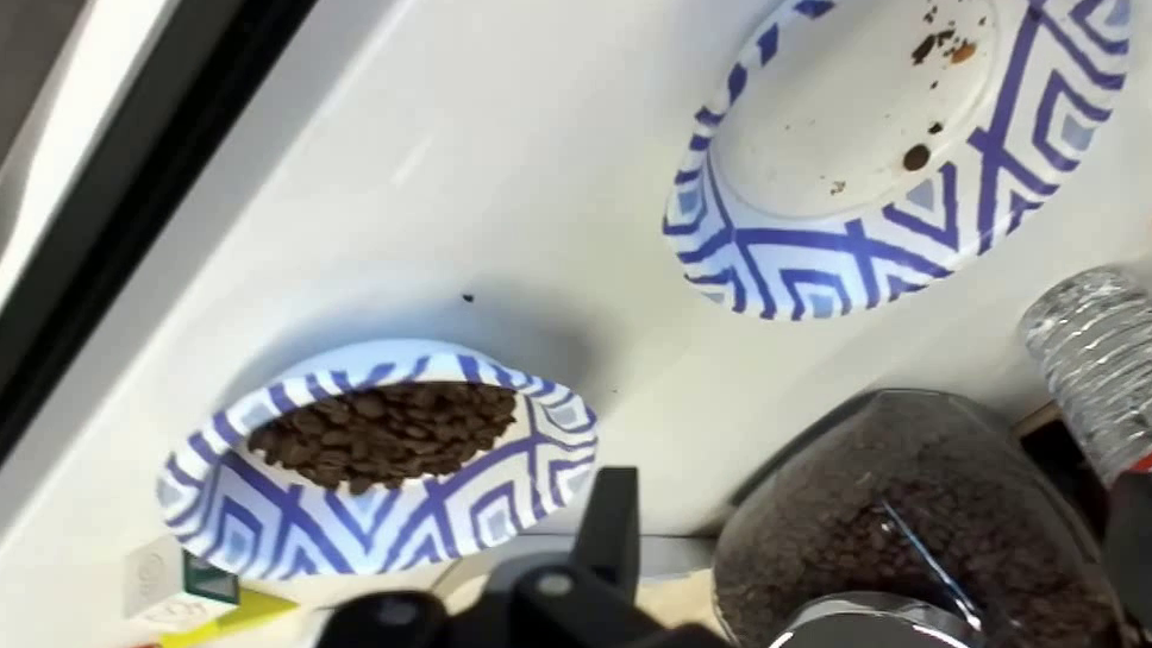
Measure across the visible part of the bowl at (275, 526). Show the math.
True size: about 14.7 cm
Edges: (158, 501), (593, 414)
Apparent size = sqrt((593 - 158)^2 + (501 - 414)^2) = 444 px
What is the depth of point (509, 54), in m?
0.231
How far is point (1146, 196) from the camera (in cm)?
39.3
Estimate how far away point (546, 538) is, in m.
0.472
